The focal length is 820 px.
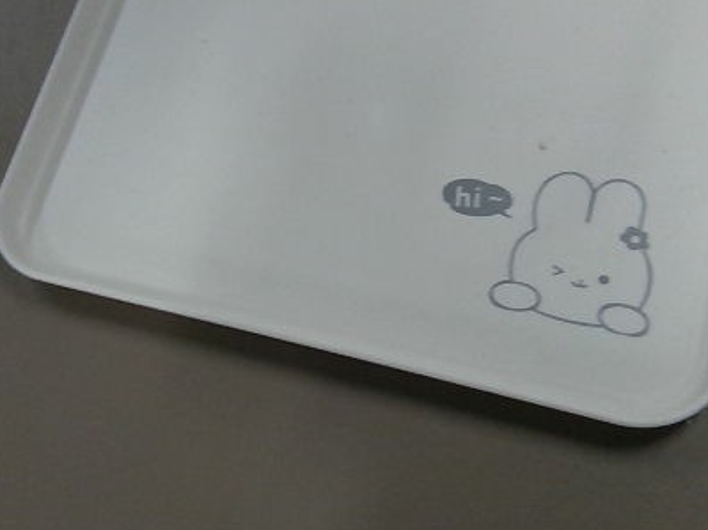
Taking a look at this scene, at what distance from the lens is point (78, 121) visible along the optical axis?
383 millimetres

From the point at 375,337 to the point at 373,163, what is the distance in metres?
0.08

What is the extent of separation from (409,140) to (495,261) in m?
0.07

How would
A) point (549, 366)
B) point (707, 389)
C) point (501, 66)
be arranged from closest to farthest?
point (707, 389) → point (549, 366) → point (501, 66)

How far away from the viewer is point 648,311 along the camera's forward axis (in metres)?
0.31

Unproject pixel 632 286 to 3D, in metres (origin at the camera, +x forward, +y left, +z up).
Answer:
(0.313, -0.106, -0.008)

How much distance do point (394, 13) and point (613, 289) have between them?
0.519 ft

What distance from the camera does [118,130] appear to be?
14.89 inches

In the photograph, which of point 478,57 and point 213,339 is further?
point 478,57

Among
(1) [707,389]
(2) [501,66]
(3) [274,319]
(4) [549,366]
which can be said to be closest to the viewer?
(1) [707,389]

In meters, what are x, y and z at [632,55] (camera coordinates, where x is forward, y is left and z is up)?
(0.347, -0.116, 0.087)

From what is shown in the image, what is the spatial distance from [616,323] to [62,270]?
23.1cm

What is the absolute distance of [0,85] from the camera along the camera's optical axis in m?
0.40

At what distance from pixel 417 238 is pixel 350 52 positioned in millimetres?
96

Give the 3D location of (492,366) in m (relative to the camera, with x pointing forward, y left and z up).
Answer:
(0.312, -0.053, -0.039)

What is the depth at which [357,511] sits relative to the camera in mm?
304

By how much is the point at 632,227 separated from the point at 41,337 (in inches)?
9.78

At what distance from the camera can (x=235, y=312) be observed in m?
0.34

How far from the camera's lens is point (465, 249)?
0.33m

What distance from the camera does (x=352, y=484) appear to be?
307 mm

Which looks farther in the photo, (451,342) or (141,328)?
(141,328)

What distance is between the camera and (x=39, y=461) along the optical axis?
331 mm

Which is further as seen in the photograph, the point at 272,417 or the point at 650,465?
the point at 272,417
